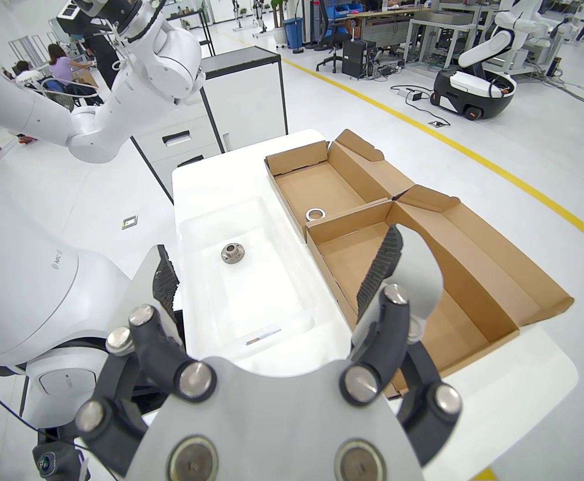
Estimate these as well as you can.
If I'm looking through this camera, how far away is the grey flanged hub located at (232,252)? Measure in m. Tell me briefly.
0.51 m.
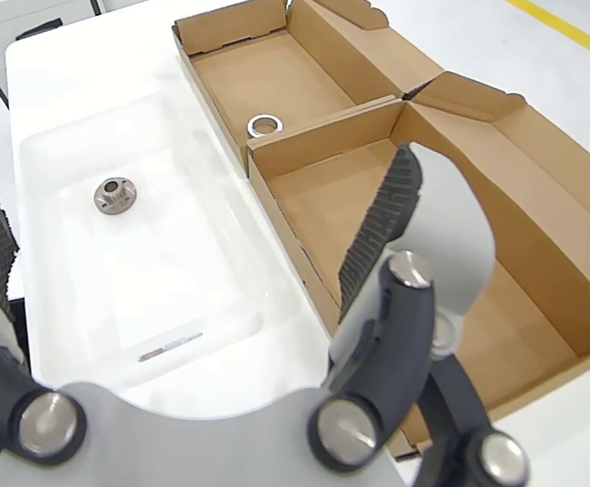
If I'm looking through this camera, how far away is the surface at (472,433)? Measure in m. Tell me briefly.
0.08 m.
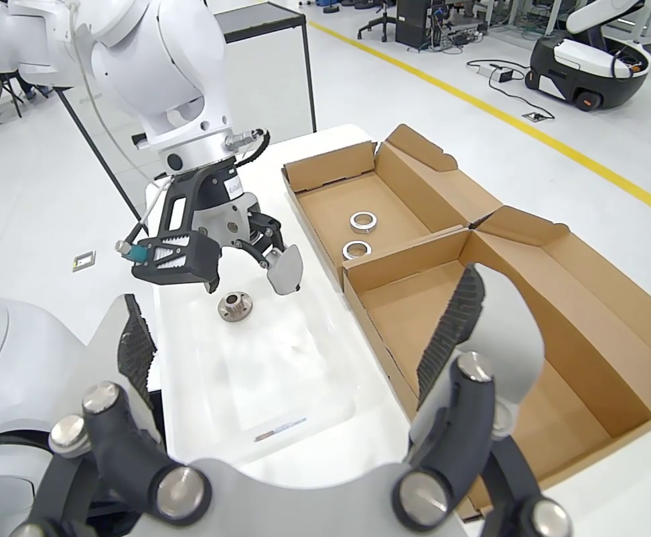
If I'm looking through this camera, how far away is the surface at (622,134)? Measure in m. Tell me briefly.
1.96 m.
